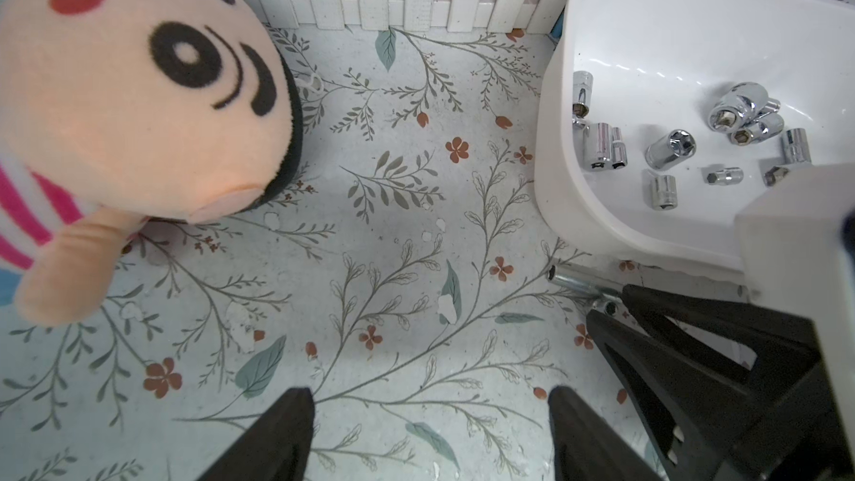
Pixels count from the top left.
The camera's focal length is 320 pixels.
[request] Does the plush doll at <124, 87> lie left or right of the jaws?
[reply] Left
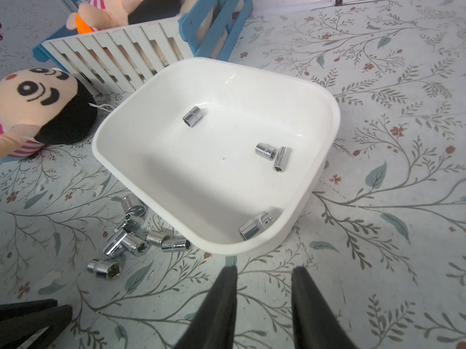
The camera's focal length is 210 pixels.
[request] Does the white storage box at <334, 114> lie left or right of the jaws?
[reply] Right
